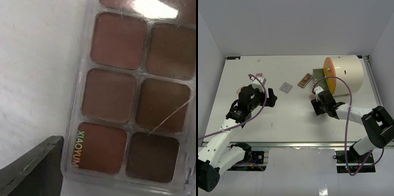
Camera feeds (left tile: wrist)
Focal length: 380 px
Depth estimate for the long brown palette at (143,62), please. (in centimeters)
14.5
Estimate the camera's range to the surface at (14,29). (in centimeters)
15.1
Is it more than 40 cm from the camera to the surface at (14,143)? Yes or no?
no
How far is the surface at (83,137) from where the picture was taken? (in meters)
0.152
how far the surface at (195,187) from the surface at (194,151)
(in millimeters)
17
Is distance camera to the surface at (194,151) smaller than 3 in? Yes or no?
no
